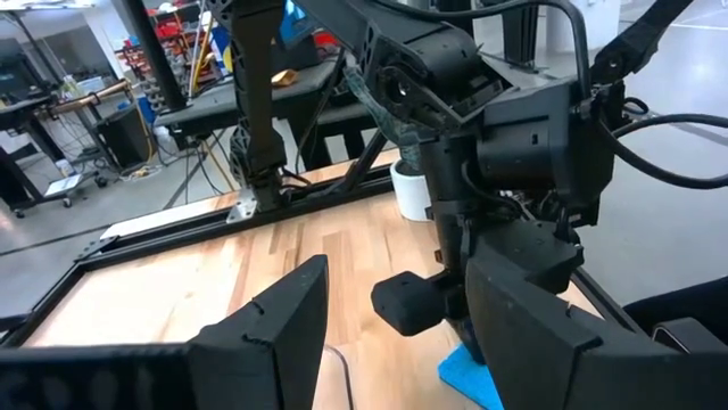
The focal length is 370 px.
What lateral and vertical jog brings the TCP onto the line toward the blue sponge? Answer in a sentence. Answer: Move 0.076 m to the right and 0.201 m down to align with the blue sponge.
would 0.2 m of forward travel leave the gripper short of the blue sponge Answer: No.
